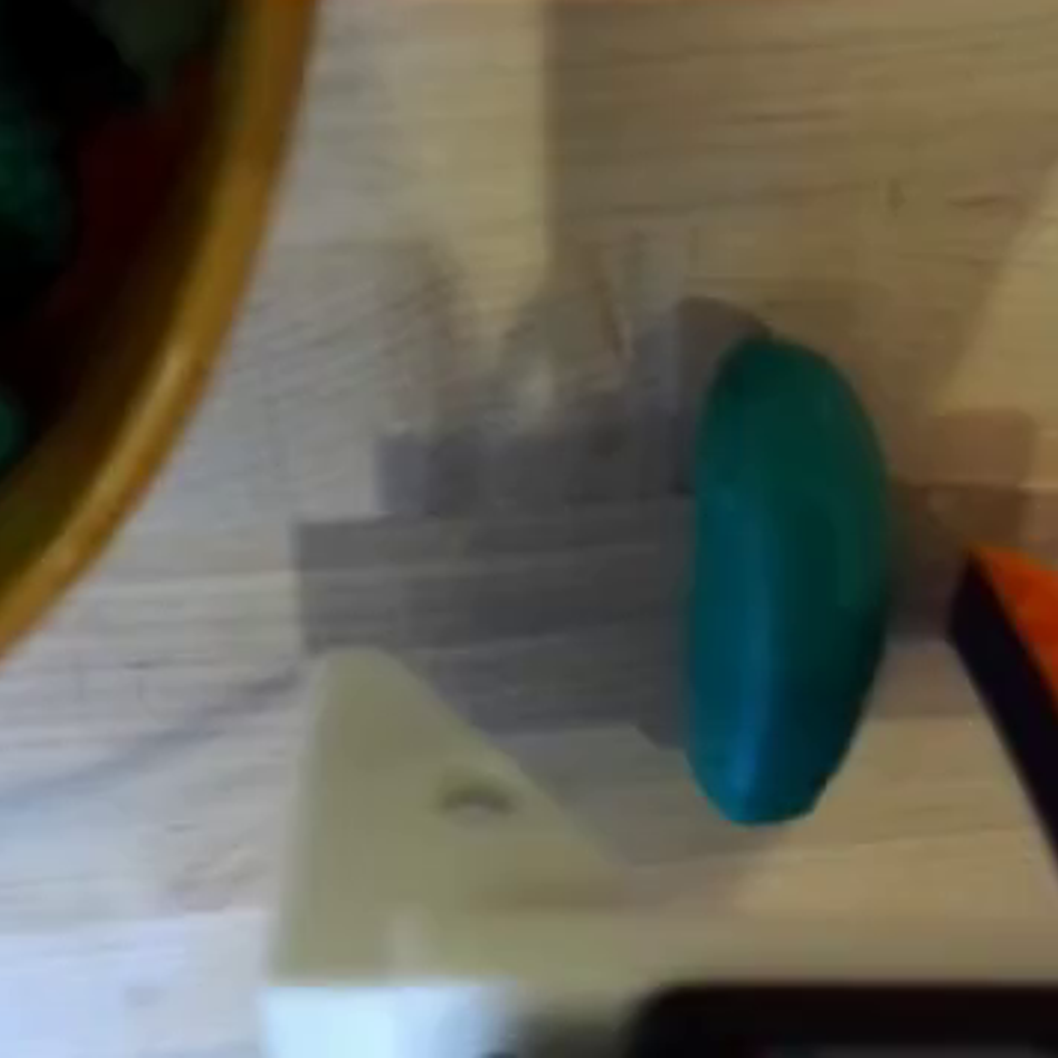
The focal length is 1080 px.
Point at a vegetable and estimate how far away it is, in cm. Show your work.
Position in the image: (783, 578)
Opposite edges: (690, 576), (889, 585)
Apparent span = √((889 - 690)² + (585 - 576)²) = 199 px
Physical span ≈ 2.9 cm
Depth = focal length × physical span / apparent span = 1080 × 2.9 / 199 = 15.7 cm
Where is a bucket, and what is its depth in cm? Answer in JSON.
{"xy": [13, 554], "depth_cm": 6.8}
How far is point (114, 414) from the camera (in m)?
0.064
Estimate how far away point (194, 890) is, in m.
0.220
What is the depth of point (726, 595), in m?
0.160
